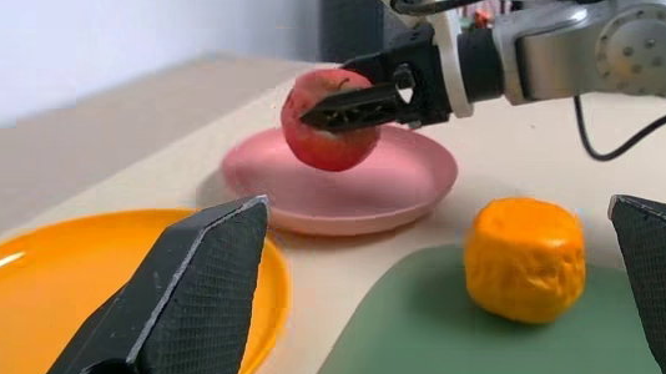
If the apple and the orange-yellow round fruit seen at (x=524, y=246) were packed into a tray keeping their left-to-right order from the photo, which end would the apple go in, right or left?

left

Which way would a fan aimed from the orange-yellow round fruit seen at (x=524, y=246) at the apple push the air, right or left as seen by the camera?

left

